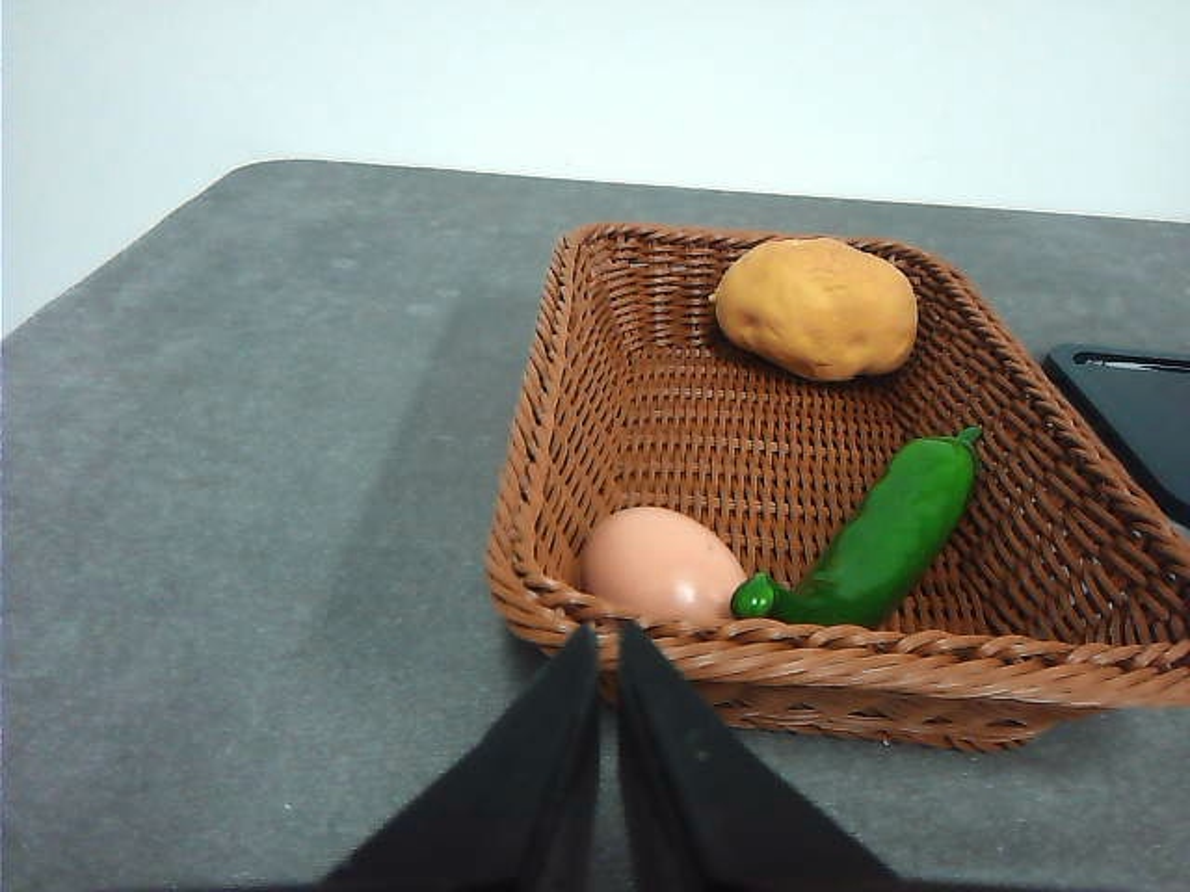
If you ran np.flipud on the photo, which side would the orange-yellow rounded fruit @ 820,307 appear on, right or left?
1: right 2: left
1: right
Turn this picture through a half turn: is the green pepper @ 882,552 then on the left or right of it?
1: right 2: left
2: left
